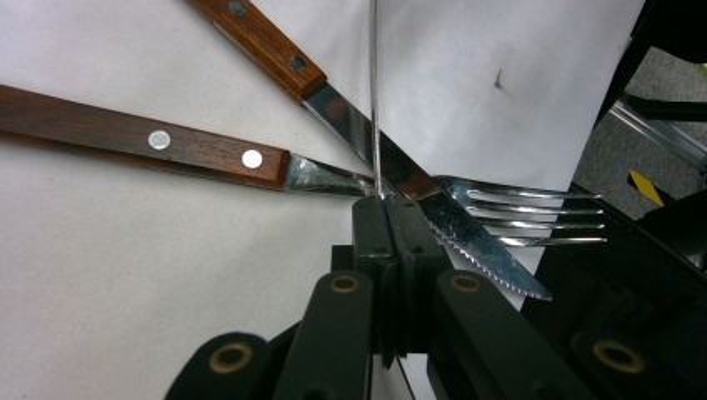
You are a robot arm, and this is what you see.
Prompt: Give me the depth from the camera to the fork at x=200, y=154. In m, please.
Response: 0.106

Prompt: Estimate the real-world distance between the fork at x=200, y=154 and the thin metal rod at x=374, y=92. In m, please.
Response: 0.065

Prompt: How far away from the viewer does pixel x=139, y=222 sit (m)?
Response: 0.108

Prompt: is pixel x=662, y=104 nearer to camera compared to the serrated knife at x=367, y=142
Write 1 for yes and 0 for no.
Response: 0

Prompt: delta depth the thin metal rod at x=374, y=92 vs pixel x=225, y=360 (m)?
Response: 0.080

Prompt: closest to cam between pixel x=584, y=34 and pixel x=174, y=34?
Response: pixel x=174, y=34

